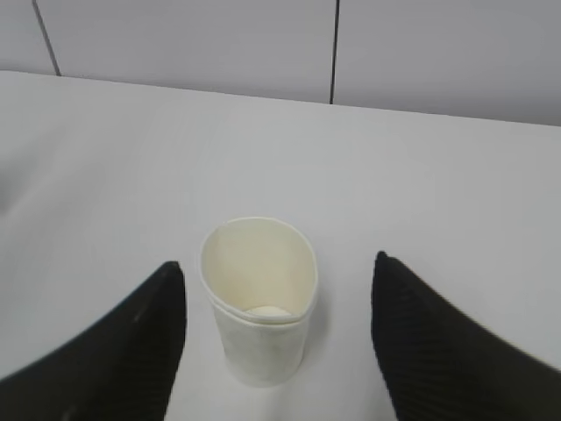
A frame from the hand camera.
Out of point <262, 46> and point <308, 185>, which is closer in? Point <308, 185> is nearer.
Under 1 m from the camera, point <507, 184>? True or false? True
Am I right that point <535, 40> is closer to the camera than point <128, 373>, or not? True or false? False
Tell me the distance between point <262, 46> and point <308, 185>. My estimate is 0.216 m.
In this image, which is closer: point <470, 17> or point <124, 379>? Point <124, 379> is nearer.
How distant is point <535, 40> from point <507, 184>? approx 0.177 m
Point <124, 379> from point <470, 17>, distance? Straight line: 0.519 m.
